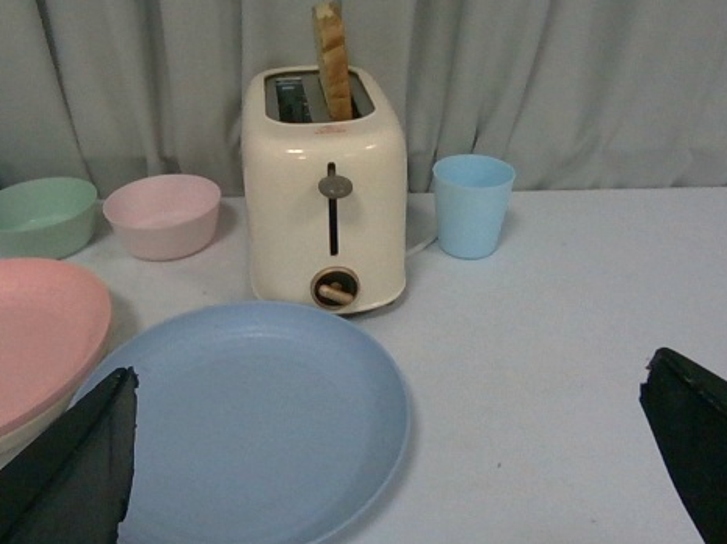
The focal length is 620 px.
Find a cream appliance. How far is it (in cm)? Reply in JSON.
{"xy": [325, 181], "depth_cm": 44.0}
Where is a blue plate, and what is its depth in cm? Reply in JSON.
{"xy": [273, 410], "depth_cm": 43.1}
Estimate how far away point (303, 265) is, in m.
0.484
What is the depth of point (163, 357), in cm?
46.9
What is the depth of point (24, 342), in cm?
50.1
